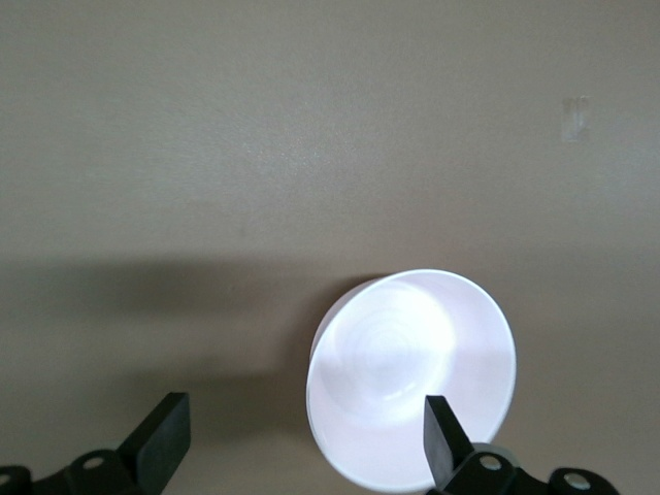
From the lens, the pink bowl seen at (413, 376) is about 9.7 inches away.
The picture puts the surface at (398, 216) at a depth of 9.3 inches.
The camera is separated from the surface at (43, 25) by 7.1 inches.
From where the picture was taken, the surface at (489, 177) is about 9.8 inches away.
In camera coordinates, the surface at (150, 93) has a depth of 7.7 inches.
